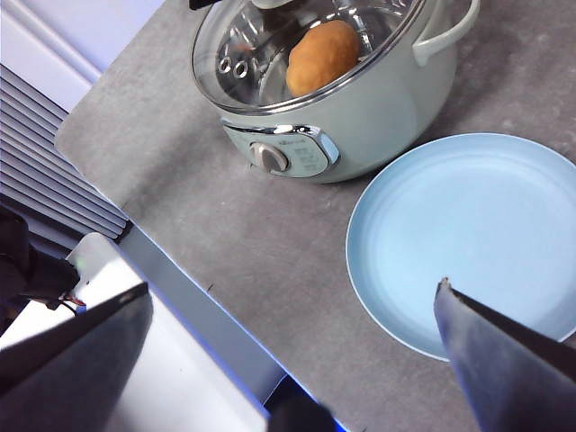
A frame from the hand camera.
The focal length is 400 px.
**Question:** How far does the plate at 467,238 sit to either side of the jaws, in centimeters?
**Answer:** Right 14.9cm

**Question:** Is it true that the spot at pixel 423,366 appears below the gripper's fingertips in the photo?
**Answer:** Yes

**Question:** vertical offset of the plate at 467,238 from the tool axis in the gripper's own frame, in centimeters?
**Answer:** Down 7.4cm

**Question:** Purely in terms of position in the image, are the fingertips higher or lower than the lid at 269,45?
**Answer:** Lower

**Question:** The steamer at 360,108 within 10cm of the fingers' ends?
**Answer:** No

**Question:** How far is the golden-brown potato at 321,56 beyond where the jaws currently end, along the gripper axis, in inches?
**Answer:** 11.8in

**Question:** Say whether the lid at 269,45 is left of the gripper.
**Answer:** Yes

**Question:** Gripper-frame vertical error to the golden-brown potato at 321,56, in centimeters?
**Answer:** Up 7.3cm

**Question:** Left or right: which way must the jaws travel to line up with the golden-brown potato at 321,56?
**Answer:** Right

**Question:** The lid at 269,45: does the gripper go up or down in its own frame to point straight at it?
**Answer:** Up

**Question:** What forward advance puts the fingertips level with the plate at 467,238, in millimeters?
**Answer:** 205mm

